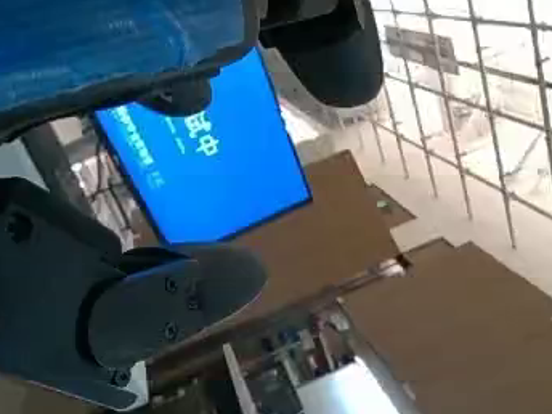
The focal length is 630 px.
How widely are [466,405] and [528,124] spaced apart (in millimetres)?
1815

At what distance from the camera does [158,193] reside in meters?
1.339

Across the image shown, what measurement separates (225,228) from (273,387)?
213.0 cm

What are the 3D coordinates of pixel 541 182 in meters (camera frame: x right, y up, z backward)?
(1.580, 0.146, -3.787)

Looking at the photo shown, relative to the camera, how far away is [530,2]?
3.313 meters

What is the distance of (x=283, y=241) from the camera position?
12.620ft

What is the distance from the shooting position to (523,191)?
13.028 feet

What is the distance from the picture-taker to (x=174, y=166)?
1328mm

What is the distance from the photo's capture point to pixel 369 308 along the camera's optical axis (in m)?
3.392

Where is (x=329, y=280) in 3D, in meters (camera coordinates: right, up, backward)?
(0.324, -0.446, -3.827)

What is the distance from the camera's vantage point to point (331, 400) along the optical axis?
3237mm

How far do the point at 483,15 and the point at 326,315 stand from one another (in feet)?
6.513

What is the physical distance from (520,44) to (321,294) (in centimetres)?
181.3

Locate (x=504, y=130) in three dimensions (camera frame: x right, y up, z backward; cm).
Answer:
(141.9, 47.1, -396.1)

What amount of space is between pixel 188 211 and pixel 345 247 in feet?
8.659

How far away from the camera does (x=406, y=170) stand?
5.098 meters

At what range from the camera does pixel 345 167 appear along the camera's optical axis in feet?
13.595
